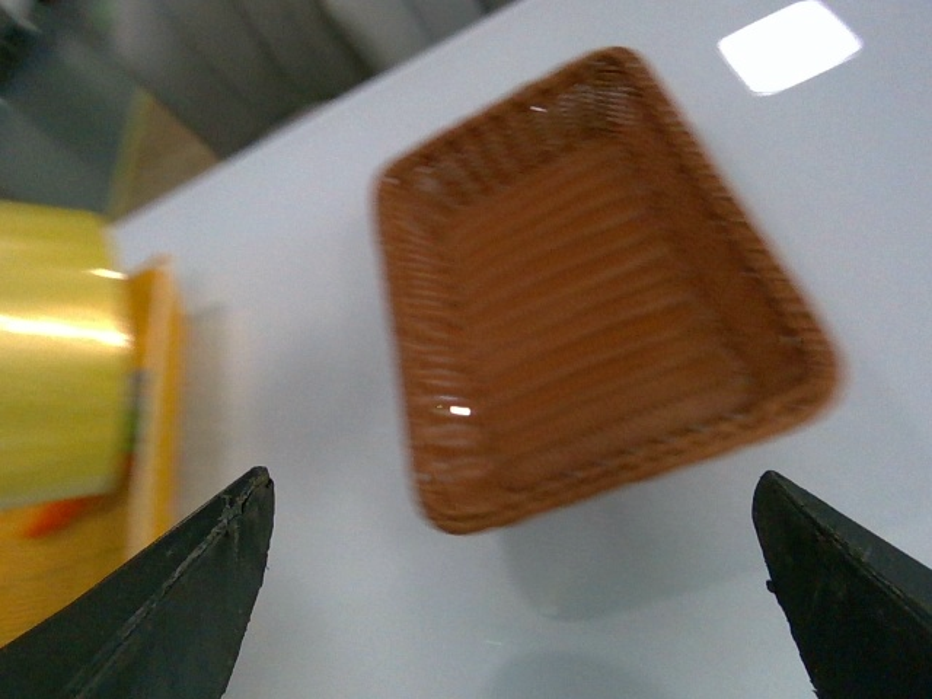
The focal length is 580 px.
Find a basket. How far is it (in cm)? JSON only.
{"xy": [583, 306], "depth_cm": 42.1}
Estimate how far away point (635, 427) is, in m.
0.366
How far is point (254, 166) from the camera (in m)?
0.714
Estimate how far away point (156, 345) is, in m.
0.542
